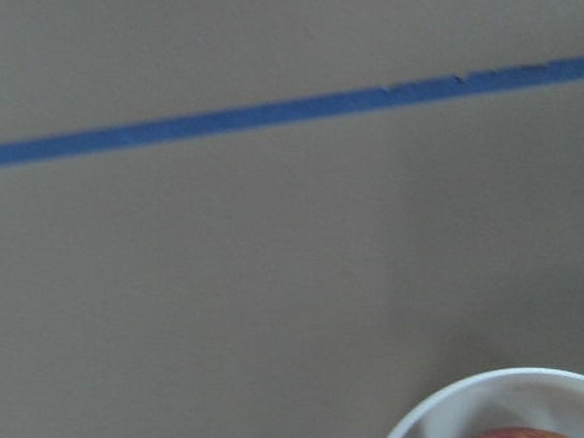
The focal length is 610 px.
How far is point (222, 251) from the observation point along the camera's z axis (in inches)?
10.43

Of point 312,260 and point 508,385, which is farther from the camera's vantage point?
point 312,260

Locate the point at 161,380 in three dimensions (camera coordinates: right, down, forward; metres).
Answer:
(-0.056, 0.070, 0.258)

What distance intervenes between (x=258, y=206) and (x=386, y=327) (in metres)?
0.076

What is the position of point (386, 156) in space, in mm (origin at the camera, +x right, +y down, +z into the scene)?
(41, -27, 269)

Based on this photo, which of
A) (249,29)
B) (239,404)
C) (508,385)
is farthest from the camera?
(249,29)

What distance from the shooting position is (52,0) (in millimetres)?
281

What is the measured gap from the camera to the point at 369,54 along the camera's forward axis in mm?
275

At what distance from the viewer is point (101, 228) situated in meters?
0.267

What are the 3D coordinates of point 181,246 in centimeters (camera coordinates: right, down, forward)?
(-4.8, 1.2, 26.6)

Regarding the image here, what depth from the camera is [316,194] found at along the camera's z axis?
26.7 centimetres

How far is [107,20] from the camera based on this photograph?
0.279 meters

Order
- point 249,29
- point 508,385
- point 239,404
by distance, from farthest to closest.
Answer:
point 249,29
point 239,404
point 508,385

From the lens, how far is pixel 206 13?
278 millimetres

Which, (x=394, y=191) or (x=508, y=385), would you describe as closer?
(x=508, y=385)

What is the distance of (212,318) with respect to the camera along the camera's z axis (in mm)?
261

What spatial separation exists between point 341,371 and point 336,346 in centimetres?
1.1

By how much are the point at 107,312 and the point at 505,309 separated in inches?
6.68

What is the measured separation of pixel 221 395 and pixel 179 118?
0.401ft

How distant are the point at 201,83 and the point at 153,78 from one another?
2.1 centimetres

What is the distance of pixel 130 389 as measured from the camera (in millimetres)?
258

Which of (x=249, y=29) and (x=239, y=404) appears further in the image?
(x=249, y=29)

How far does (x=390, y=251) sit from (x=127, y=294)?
115mm
